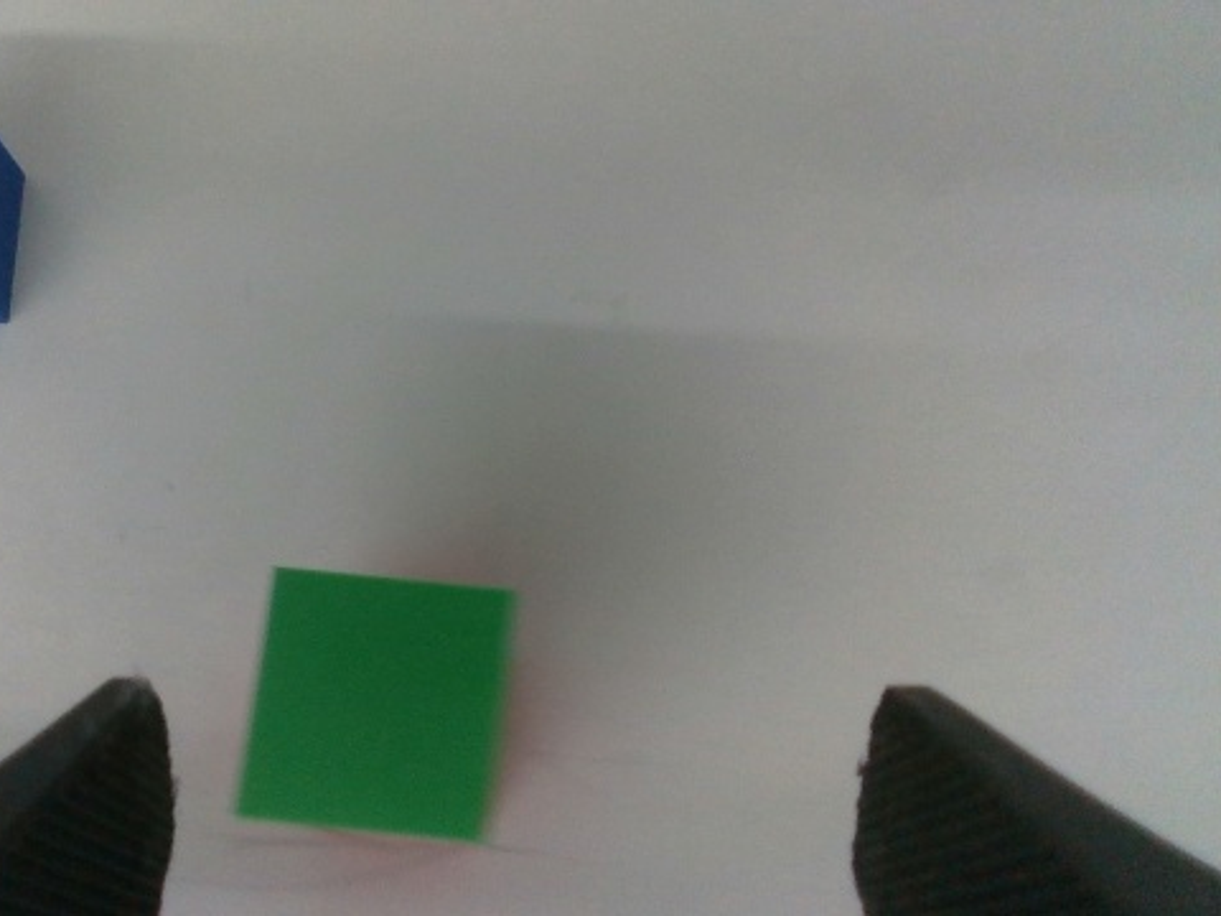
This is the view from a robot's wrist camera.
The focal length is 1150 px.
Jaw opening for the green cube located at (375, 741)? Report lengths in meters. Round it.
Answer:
0.05m
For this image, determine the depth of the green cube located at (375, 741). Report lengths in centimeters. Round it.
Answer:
23cm
